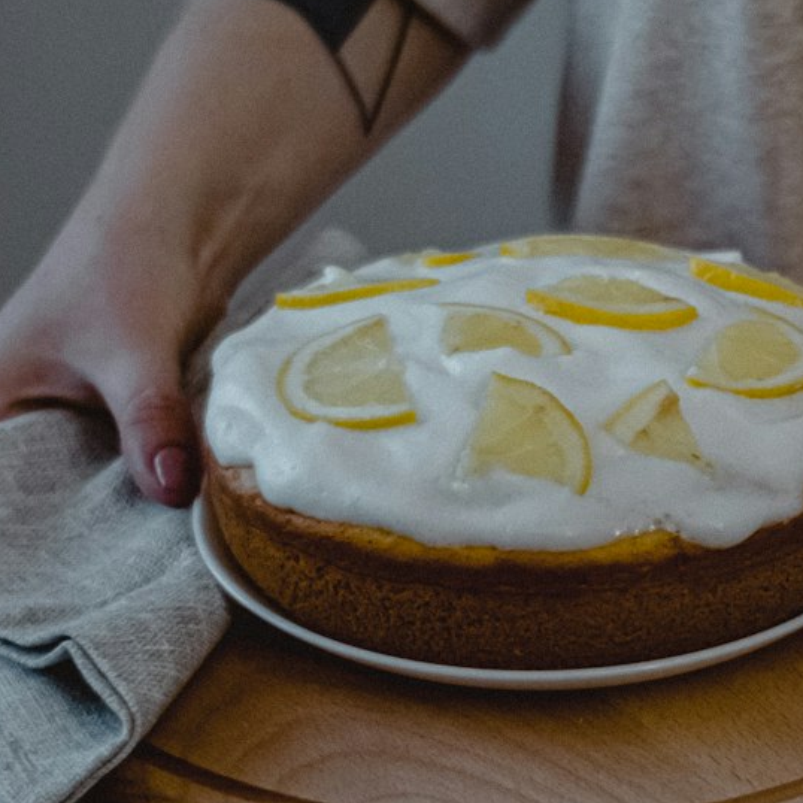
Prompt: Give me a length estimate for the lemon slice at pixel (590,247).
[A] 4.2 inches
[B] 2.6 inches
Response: B

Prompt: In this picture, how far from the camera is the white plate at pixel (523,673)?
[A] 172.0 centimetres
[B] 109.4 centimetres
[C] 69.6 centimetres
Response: C

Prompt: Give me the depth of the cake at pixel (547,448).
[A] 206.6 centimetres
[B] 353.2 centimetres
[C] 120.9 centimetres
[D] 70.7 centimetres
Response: D

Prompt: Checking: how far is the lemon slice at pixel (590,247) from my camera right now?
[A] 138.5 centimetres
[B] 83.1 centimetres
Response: B

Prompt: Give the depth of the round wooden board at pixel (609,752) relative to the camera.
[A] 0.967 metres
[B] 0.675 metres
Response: B

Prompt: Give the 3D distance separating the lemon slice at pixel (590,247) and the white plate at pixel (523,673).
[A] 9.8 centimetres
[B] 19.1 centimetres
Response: B

